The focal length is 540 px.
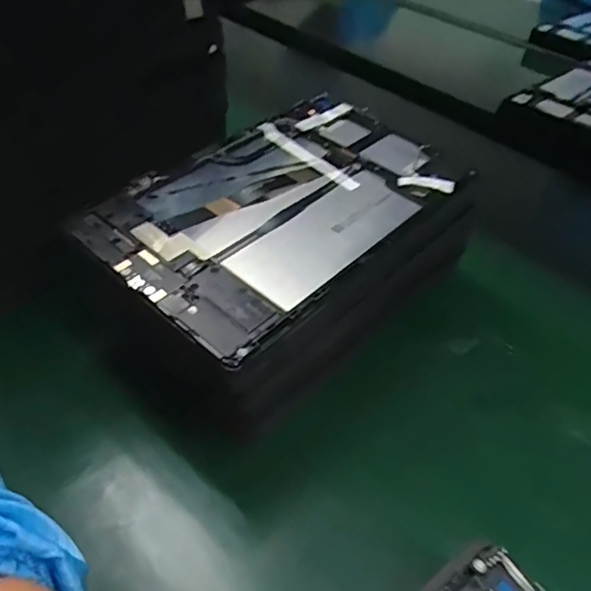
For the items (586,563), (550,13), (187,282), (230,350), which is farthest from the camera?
(550,13)

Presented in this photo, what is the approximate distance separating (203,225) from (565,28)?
90.4 cm

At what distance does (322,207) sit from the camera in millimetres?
343

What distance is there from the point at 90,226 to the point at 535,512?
0.31 metres

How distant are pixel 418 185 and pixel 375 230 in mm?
58

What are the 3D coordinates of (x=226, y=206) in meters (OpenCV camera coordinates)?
(-0.042, -0.055, 0.334)

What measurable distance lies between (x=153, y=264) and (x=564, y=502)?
0.932 ft

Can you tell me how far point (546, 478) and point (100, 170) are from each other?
39.2 cm

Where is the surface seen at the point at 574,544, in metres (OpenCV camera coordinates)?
(0.164, 0.146, 0.319)

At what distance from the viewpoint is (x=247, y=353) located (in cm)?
25.6

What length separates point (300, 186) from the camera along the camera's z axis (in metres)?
0.35

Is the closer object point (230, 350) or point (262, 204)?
point (230, 350)

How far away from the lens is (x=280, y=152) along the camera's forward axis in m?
0.38

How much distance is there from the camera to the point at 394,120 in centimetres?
76.8

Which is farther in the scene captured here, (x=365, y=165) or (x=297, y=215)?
(x=365, y=165)

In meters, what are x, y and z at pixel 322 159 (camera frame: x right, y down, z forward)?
(0.018, -0.095, 0.377)

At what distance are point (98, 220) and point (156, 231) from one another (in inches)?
1.27

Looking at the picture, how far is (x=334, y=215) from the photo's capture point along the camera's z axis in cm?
33.7

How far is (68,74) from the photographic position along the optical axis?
220 mm

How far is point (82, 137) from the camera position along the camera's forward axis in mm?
356

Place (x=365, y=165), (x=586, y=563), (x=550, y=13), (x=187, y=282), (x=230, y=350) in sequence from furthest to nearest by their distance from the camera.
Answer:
1. (x=550, y=13)
2. (x=365, y=165)
3. (x=586, y=563)
4. (x=187, y=282)
5. (x=230, y=350)

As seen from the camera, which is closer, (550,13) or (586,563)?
(586,563)

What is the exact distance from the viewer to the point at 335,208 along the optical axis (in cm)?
34.3
